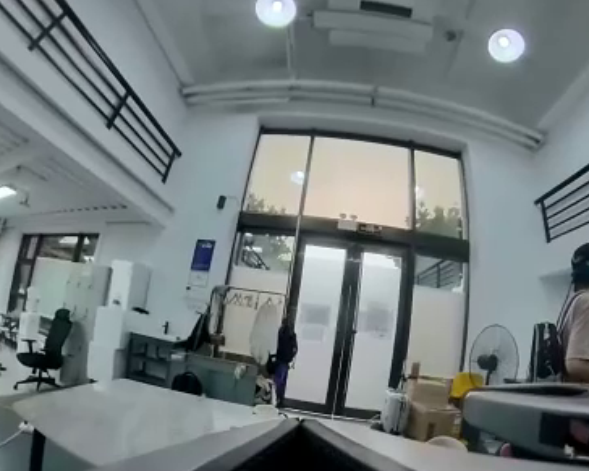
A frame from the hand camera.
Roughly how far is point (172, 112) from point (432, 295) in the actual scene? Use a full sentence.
The real-world distance between point (172, 112) and point (432, 295) is approximately 4.97 m.

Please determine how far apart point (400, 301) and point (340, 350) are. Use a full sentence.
A straight line from point (400, 301) to point (340, 350) would be 1.08 m long.

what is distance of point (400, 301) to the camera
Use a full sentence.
Point (400, 301) appears at a camera distance of 3.13 m.

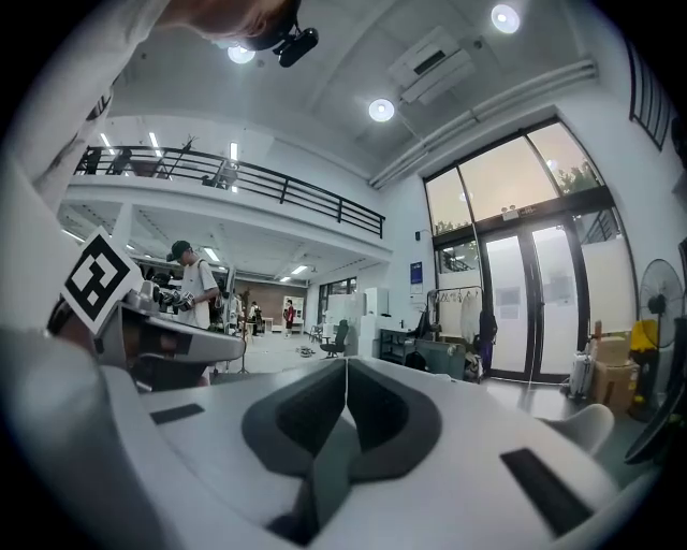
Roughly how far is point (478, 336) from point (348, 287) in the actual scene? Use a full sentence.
The real-world distance between point (478, 336) and point (348, 287) is approximately 4.19 m.

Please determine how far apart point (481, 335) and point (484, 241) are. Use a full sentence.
A straight line from point (481, 335) to point (484, 241) would be 1.67 m long.

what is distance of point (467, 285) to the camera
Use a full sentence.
Point (467, 285) appears at a camera distance of 2.58 m.

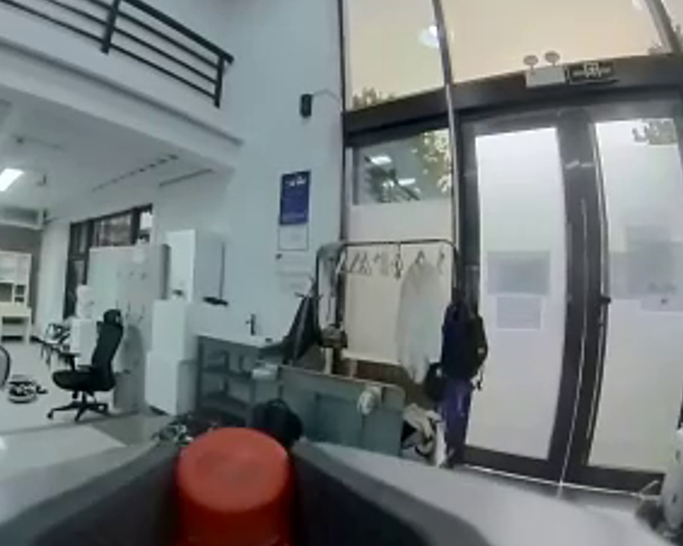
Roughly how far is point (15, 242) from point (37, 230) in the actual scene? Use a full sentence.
The real-world distance between point (15, 242) and point (37, 230) is approximately 0.39 m.

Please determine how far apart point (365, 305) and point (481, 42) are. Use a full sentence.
A straight line from point (365, 305) to point (481, 42) would be 2.26 m long.

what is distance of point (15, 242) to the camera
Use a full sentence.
Point (15, 242) appears at a camera distance of 3.95 m.

